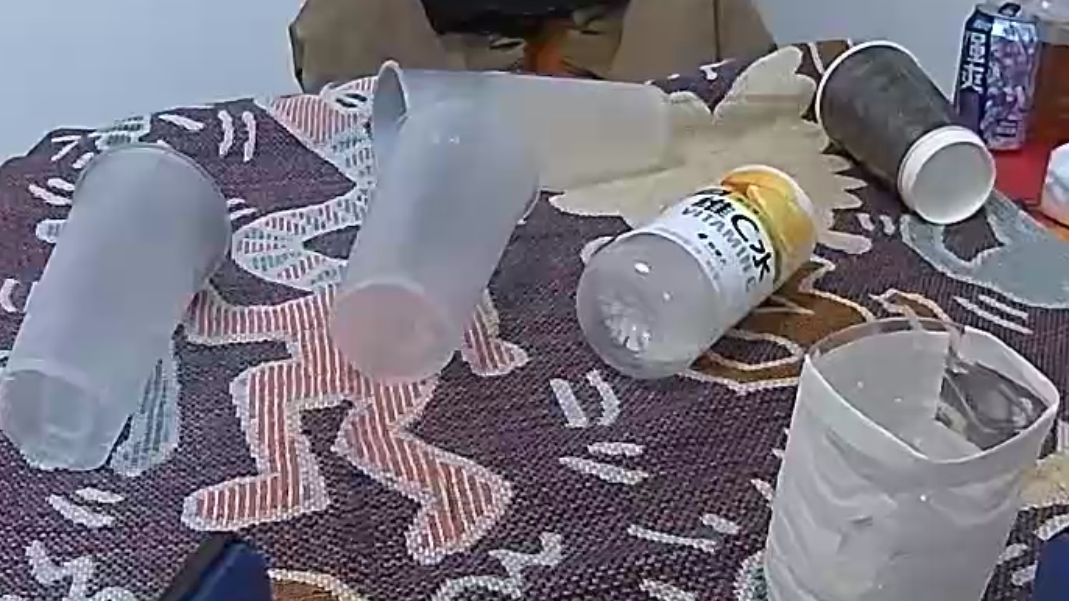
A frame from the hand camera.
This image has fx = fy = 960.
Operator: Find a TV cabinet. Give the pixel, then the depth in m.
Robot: I can't find the TV cabinet in this picture.
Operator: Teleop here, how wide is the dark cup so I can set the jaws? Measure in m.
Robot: Best guess: 0.072 m.
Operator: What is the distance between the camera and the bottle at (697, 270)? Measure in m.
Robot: Approximately 0.406 m.
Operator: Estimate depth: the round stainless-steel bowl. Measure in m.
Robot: I can't find the round stainless-steel bowl in this picture.
